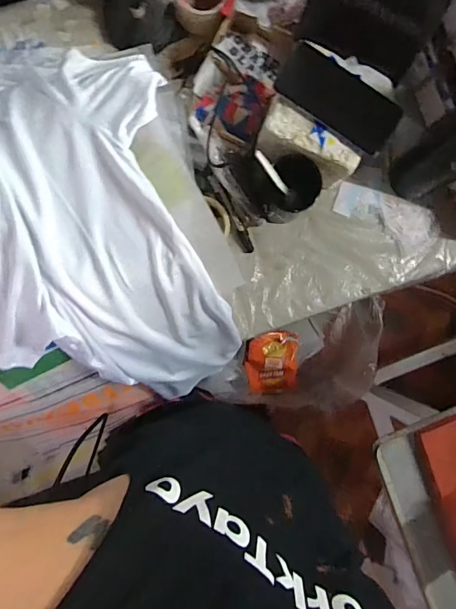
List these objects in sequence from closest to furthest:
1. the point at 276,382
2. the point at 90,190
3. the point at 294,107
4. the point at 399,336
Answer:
the point at 90,190 → the point at 294,107 → the point at 276,382 → the point at 399,336

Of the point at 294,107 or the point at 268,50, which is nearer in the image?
the point at 294,107

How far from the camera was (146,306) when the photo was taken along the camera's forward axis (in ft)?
1.522

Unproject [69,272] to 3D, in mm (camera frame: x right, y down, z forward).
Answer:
(-158, -32, 419)

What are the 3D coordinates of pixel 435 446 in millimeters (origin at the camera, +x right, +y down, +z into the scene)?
(325, 222, 652)

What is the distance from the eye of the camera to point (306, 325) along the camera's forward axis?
3.295 ft

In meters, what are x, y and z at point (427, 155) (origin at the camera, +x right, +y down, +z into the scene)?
(0.309, -0.230, 0.648)

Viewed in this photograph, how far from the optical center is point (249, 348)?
3.159 feet

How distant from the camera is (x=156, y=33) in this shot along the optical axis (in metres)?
0.658

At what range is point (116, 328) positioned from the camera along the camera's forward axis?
1.508 ft

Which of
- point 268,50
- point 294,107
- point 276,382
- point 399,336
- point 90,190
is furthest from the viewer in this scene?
point 399,336

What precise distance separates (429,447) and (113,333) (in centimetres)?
52.4

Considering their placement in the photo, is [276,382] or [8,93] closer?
[8,93]

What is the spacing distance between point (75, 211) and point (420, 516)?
0.595 m

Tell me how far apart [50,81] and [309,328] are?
0.739 metres

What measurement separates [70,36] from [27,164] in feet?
1.233

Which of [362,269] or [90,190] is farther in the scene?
[362,269]

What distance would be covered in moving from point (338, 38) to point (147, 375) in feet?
2.274

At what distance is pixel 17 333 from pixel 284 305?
15.77 inches

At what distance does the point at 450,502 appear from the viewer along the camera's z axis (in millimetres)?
644

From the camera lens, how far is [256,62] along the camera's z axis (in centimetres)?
64.2

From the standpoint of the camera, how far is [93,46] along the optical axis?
0.666 meters

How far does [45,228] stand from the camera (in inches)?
16.20
